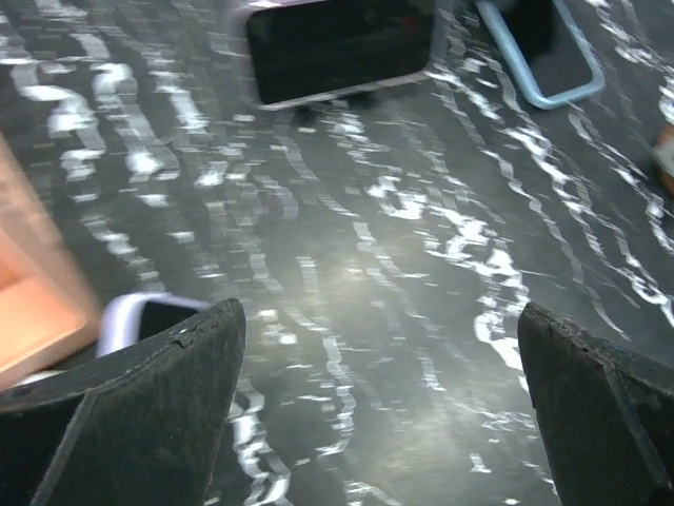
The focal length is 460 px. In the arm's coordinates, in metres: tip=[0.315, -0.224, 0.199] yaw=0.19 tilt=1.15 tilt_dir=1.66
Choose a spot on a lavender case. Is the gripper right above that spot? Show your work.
Lavender case: at (236, 28)
Spot straight below the gripper: (329, 349)
Gap right in the picture ≈ -0.071 m
Gap up in the picture ≈ 0.190 m
Picture right, in the arm's axes = (cos(yaw), sin(yaw)) = (cos(0.19), sin(0.19)) = (0.982, 0.189)
Picture up, in the arm's axes = (-sin(yaw), cos(yaw)) = (-0.189, 0.982)
Move = gap right · picture right + gap up · picture up = -0.071 · (0.982, 0.189) + 0.190 · (-0.189, 0.982) = (-0.106, 0.173) m
New position = tip + move = (0.315, -0.224) + (-0.106, 0.173) = (0.209, -0.051) m
Distance to move = √((-0.106)² + 0.173²) = 0.203 m
Lined up (within 0.02 m)? 0.203 ≥ 0.02, so no
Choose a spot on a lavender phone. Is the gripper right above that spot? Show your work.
Lavender phone: at (140, 313)
Spot straight below the gripper: (329, 349)
Gap right in the picture ≈ -0.103 m
Gap up in the picture ≈ 0.011 m
Picture right, in the arm's axes = (cos(yaw), sin(yaw)) = (cos(0.19), sin(0.19)) = (0.982, 0.189)
Picture up, in the arm's axes = (-sin(yaw), cos(yaw)) = (-0.189, 0.982)
Move = gap right · picture right + gap up · picture up = -0.103 · (0.982, 0.189) + 0.011 · (-0.189, 0.982) = (-0.103, -0.009) m
New position = tip + move = (0.315, -0.224) + (-0.103, -0.009) = (0.212, -0.233) m
Distance to move = √((-0.103)² + (-0.009)²) = 0.103 m
Lined up (within 0.02 m)? 0.103 ≥ 0.02, so no
